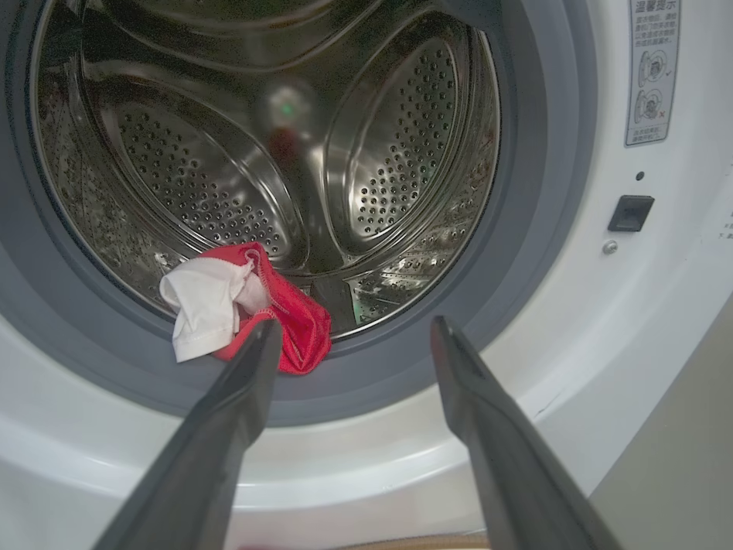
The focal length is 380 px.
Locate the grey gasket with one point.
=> <523, 229>
